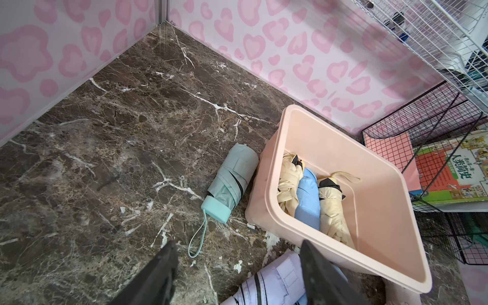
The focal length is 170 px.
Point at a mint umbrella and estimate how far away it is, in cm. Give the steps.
Position in the image: (229, 182)
Endpoints: (207, 195), (233, 209)
Apparent span = √((233 - 207)² + (209 - 195)²) = 30 px
Physical span ≈ 5.4 cm
Depth = focal length · physical span / apparent span = 170 · 5.4 / 30 = 30.6 cm
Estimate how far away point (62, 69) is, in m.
0.342
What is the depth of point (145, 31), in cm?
48.0
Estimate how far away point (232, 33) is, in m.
0.520
